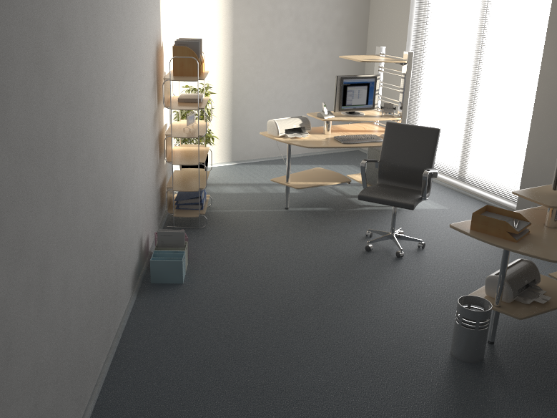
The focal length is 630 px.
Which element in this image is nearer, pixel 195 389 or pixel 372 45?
pixel 195 389

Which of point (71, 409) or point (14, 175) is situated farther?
point (71, 409)

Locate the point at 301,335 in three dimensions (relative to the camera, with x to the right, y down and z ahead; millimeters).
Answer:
(152, 841, 4227)

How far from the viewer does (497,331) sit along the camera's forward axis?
437 centimetres

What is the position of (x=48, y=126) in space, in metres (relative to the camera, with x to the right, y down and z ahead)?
(-0.98, -0.35, 2.69)

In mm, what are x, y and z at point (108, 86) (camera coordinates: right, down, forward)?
(-1007, -721, 3750)

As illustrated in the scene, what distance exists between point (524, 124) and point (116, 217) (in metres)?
4.46

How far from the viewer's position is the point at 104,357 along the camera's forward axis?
3.82 meters

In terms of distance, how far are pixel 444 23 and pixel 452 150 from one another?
147cm

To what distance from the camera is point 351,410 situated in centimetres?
351

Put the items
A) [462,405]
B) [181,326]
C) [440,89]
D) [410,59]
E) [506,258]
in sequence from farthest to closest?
[440,89] → [410,59] → [181,326] → [506,258] → [462,405]

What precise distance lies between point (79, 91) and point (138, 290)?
197cm

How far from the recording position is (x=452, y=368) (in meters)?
3.92

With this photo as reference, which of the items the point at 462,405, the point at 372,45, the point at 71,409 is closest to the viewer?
the point at 71,409

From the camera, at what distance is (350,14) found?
320 inches

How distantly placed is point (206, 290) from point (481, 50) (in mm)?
4074

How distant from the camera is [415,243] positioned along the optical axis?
5.77 meters

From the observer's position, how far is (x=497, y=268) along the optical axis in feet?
17.4

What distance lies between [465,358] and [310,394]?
1.06 metres

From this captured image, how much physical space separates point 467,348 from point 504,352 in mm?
327

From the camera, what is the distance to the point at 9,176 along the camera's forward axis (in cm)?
228

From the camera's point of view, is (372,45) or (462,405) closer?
(462,405)

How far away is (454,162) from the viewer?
289 inches
